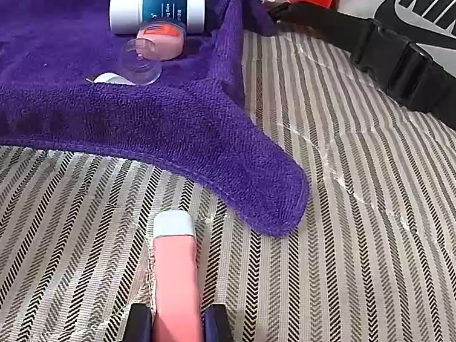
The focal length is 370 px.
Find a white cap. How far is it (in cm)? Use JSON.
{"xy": [171, 221], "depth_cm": 14.3}
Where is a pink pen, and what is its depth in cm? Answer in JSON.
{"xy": [178, 330], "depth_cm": 11.4}
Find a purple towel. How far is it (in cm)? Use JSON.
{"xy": [26, 93], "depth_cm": 16.3}
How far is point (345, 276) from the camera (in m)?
0.139
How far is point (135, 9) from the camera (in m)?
0.255
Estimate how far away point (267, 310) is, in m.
0.131
